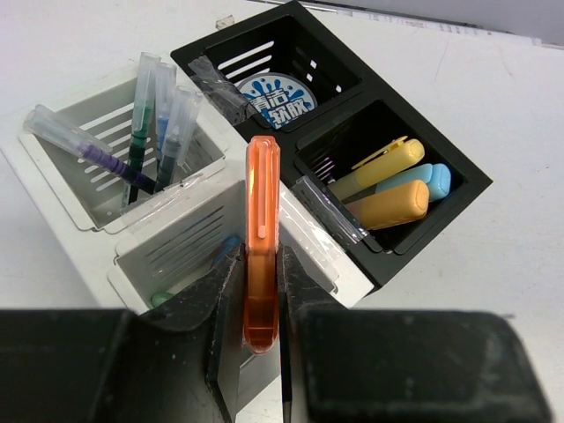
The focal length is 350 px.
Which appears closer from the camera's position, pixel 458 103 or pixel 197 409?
pixel 197 409

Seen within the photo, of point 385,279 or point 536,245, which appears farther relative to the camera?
point 536,245

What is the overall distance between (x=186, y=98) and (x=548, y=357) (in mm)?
367

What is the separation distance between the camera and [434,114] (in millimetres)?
408

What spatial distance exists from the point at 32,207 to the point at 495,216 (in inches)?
17.50

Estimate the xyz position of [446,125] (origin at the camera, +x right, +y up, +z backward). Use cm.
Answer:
(20.1, 10.5, -40.3)

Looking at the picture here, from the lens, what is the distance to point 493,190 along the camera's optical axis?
1.225 ft

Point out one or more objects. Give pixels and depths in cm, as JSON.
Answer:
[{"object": "orange highlighter", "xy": [263, 239], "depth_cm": 13.3}, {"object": "round blue-white tub", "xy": [275, 97], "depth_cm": 25.7}]

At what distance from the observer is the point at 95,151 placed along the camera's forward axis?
198mm

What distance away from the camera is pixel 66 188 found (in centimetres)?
16.8

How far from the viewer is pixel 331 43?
23.9 centimetres

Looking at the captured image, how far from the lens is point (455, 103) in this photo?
42.0cm

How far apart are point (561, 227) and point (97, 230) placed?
1.446 feet

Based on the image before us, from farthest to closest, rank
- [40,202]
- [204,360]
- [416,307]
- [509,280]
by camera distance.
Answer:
1. [509,280]
2. [416,307]
3. [40,202]
4. [204,360]

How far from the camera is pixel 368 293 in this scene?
177mm

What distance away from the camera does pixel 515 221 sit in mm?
361

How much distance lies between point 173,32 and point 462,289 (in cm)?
41.5

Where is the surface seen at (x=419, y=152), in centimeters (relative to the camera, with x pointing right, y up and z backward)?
(8.7, 3.7, -20.7)
